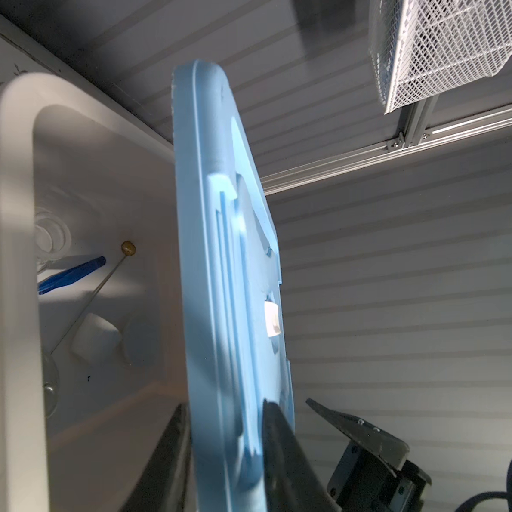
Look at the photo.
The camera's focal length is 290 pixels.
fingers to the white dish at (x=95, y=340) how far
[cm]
24.8 centimetres.
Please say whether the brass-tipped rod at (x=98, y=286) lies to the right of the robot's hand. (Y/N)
N.
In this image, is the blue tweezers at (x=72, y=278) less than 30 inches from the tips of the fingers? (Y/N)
Y.
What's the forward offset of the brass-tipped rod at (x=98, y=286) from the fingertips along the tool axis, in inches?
9.1 inches.
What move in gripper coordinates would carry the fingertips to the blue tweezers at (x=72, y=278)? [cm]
16.0 centimetres left, 7.2 centimetres down, 20.6 centimetres forward.
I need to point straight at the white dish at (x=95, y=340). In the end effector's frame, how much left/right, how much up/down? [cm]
13.3 centimetres left, 12.1 centimetres down.
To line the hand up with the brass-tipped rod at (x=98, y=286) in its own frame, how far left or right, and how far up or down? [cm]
14.8 centimetres left, 9.9 centimetres down.
